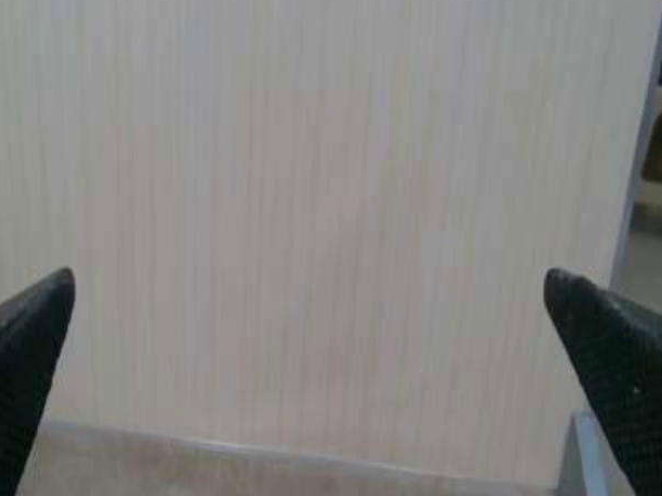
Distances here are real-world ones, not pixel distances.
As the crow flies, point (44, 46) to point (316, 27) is 0.377 meters.
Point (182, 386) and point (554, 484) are 0.616 meters apart.
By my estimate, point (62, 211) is 0.770 meters from the camera.
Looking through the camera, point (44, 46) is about 0.705 meters away.
